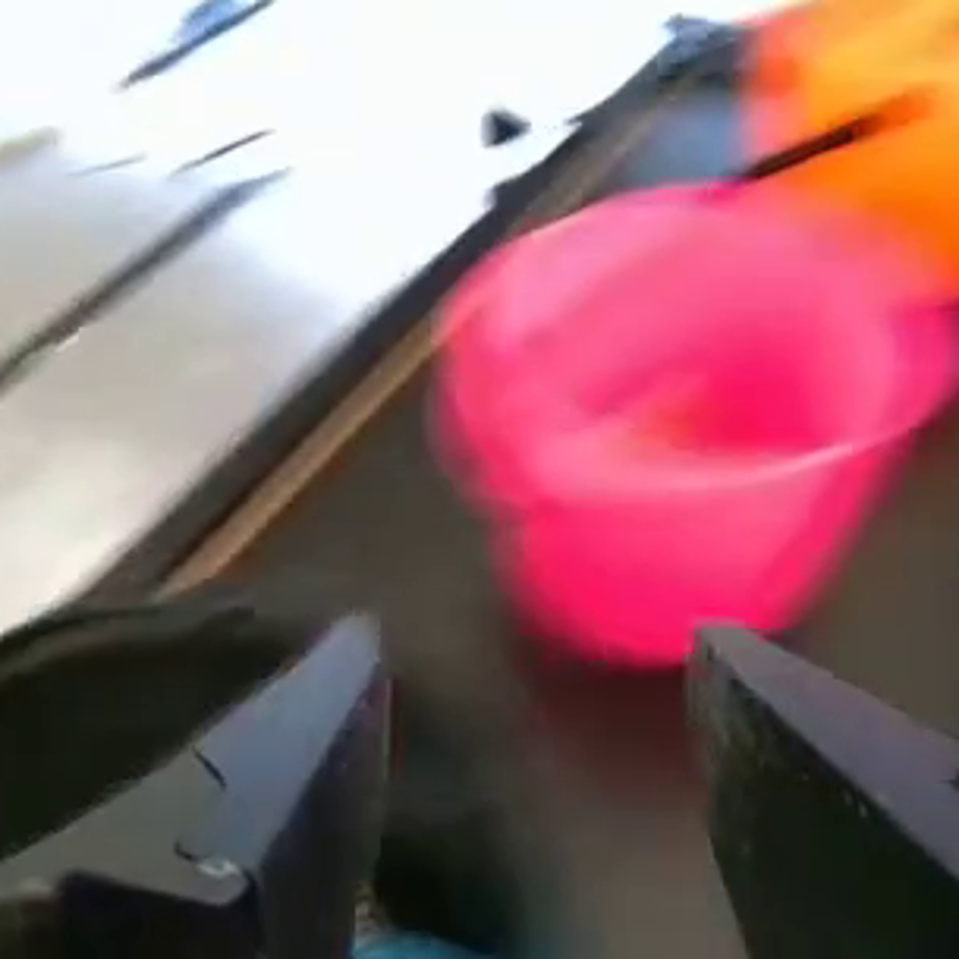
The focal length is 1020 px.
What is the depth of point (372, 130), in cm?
246.6
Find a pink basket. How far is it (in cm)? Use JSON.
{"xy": [702, 363], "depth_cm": 41.3}
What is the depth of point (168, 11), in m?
2.995
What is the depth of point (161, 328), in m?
1.997
